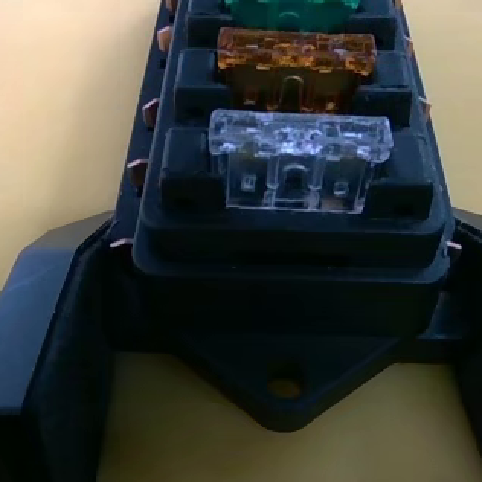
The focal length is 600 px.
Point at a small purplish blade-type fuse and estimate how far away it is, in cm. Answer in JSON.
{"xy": [276, 159], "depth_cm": 7.4}
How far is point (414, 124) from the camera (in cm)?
8.7
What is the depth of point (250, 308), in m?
0.080
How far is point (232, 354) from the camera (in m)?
0.081
